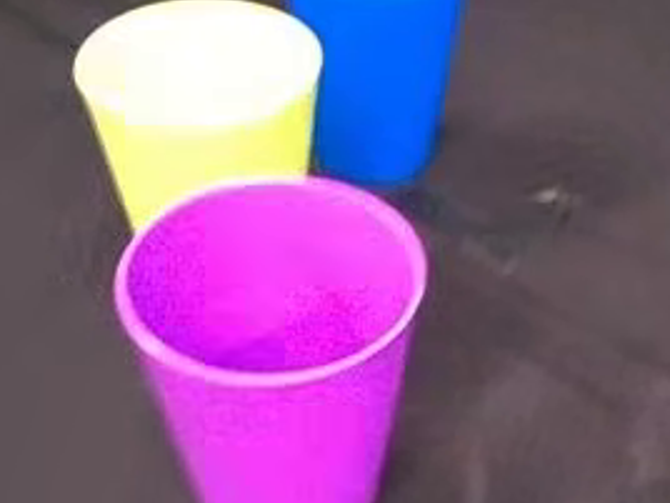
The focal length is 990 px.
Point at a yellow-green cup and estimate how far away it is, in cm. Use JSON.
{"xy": [198, 88], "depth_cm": 28.9}
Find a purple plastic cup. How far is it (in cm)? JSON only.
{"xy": [271, 294], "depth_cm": 25.2}
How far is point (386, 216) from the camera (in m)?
0.23
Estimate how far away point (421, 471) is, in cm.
27.8
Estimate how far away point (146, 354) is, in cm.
19.7
